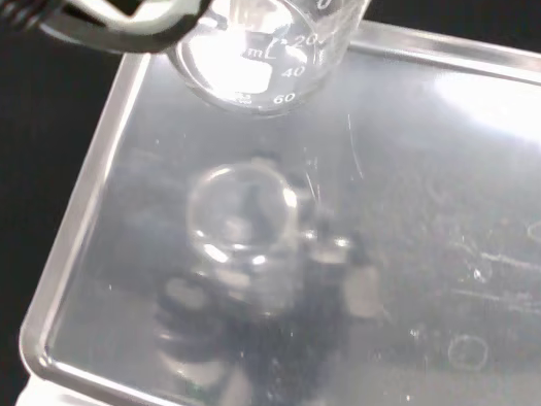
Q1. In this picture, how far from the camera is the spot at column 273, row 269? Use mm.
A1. 227 mm.

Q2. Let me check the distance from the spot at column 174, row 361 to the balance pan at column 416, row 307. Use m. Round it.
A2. 0.09 m.

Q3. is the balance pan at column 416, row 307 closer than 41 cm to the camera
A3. Yep.

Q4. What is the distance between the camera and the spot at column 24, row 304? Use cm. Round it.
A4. 22 cm.

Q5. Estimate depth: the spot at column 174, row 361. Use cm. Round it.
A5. 22 cm.

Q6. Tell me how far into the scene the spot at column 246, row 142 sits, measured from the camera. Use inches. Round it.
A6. 10 in.

